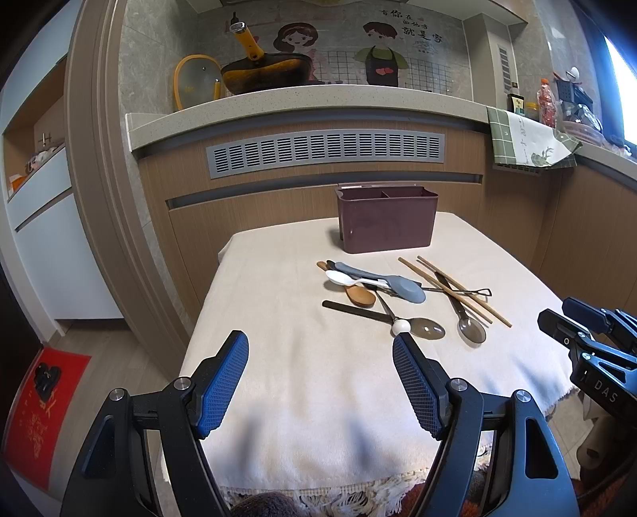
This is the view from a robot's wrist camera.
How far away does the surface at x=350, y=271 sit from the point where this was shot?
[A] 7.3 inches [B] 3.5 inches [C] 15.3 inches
C
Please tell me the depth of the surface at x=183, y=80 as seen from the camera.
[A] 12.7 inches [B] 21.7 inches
B
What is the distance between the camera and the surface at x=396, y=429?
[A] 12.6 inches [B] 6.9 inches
B
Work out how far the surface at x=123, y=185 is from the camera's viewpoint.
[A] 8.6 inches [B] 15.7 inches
B
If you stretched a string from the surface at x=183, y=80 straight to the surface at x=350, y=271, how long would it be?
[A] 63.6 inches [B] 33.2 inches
B
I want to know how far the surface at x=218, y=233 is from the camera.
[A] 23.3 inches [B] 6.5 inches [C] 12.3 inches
A
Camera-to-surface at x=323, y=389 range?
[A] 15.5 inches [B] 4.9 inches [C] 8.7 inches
C
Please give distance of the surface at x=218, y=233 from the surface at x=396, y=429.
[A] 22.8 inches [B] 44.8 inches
A
